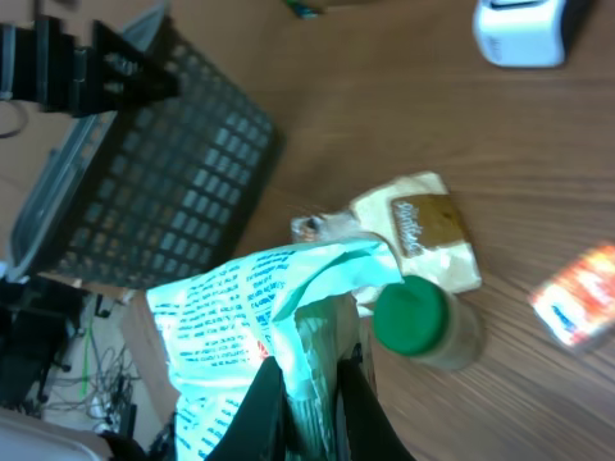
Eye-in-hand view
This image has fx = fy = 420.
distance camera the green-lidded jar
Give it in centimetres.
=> 32.5 centimeters.
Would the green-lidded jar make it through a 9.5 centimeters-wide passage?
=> Yep
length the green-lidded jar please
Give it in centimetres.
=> That's around 10.0 centimeters.
